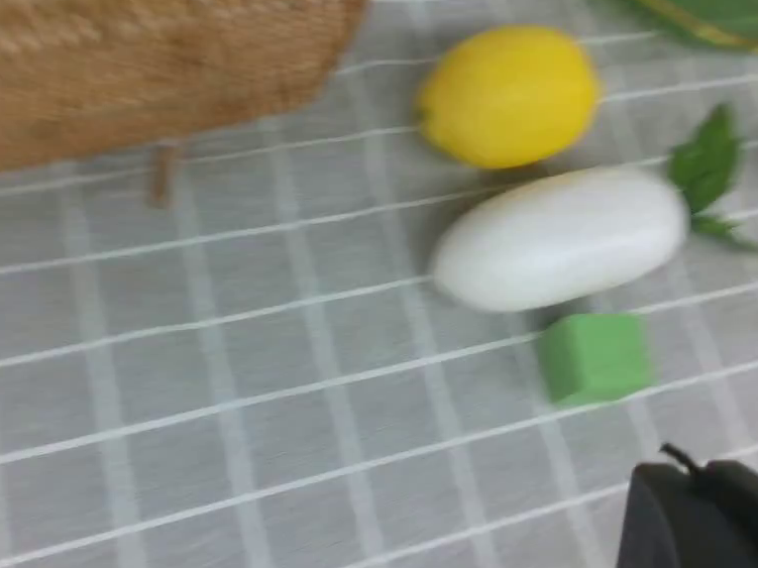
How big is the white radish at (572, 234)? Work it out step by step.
Physical size ~ 12.0 cm
Edge pixels: (434, 276), (683, 202)
Apparent size = sqrt((683 - 434)**2 + (276 - 202)**2) = 260 px
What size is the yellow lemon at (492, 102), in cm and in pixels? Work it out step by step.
Physical size ~ 8.4 cm
Edge pixels: (420, 126), (592, 69)
Apparent size = sqrt((592 - 420)**2 + (126 - 69)**2) = 181 px
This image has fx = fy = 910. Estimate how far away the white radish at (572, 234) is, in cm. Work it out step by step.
Depth = focal length * physical size / apparent size = 910 * 12.0 / 260 = 42.0 cm
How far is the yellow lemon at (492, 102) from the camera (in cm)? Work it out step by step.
Depth = focal length * physical size / apparent size = 910 * 8.4 / 181 = 42.2 cm
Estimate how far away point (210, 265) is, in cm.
41.9
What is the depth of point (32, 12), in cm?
31.9
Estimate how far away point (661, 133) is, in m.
0.497
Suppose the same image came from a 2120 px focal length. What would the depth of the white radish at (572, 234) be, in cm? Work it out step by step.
Depth = focal length * physical size / apparent size = 2120 * 12.0 / 260 = 97.8 cm
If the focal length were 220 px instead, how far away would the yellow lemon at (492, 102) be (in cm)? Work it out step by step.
Depth = focal length * physical size / apparent size = 220 * 8.4 / 181 = 10.2 cm
